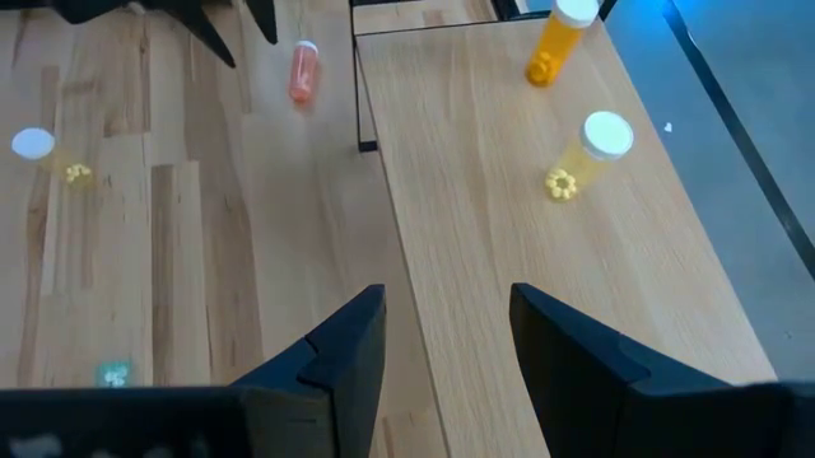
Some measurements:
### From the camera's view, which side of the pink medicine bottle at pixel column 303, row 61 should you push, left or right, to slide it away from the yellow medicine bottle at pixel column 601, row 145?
Right.

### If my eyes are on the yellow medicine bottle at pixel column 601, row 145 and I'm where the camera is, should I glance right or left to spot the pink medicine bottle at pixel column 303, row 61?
Left.

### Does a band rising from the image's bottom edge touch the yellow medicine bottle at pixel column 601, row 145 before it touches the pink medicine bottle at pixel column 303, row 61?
Yes.

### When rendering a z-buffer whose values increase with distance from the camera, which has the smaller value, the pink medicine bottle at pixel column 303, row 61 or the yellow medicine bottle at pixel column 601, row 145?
The yellow medicine bottle.

